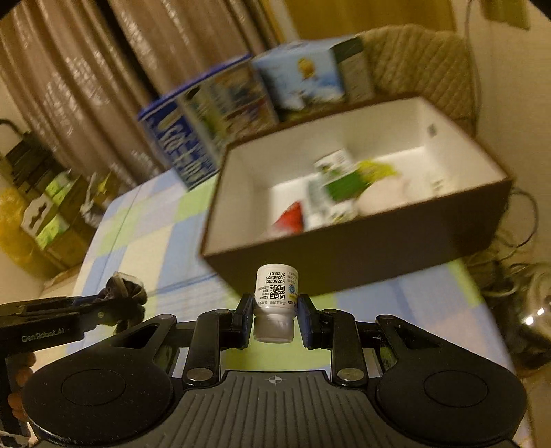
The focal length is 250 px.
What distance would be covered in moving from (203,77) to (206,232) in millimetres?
384

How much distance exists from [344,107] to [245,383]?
0.41m

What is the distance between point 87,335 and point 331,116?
0.64 metres

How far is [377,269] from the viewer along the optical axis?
0.888 feet

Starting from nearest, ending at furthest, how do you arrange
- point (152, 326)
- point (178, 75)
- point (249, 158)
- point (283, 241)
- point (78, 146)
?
point (152, 326)
point (283, 241)
point (249, 158)
point (178, 75)
point (78, 146)

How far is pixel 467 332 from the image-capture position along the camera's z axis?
0.682 feet

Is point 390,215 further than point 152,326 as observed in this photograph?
Yes

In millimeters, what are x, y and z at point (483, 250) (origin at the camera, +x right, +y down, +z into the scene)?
(271, 14, 252)

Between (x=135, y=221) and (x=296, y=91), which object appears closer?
(x=296, y=91)

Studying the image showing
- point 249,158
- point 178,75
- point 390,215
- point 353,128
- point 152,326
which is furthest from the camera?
point 178,75

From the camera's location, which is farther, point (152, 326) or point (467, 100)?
point (467, 100)

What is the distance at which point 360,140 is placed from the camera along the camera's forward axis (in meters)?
0.41

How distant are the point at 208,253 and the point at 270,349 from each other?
0.14m

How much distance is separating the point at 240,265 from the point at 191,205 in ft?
1.13

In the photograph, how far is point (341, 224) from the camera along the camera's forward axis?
217mm

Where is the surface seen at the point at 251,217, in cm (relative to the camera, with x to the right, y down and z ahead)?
(-3.8, -3.7, 43.5)

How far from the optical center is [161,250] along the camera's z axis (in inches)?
19.57

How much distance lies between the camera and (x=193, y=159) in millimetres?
560

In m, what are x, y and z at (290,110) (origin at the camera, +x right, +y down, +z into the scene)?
(0.041, -0.315, 0.576)

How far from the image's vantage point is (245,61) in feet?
1.52

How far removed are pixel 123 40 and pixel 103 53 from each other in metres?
0.14

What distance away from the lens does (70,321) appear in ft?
0.42

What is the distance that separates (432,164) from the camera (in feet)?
1.23
